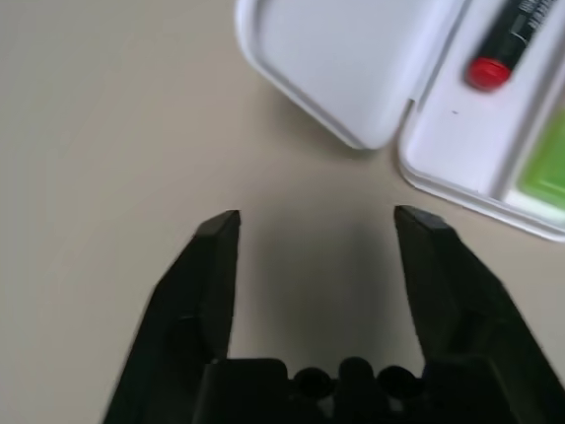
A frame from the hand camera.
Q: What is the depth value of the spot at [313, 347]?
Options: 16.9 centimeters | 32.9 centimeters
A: 16.9 centimeters
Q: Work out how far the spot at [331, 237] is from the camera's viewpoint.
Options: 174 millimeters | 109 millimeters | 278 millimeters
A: 174 millimeters
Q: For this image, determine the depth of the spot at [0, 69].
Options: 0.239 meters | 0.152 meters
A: 0.239 meters
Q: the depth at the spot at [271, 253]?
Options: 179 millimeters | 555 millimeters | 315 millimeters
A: 179 millimeters
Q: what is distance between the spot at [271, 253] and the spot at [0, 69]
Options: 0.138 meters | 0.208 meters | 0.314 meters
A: 0.208 meters
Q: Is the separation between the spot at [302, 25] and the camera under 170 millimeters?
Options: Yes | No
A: Yes
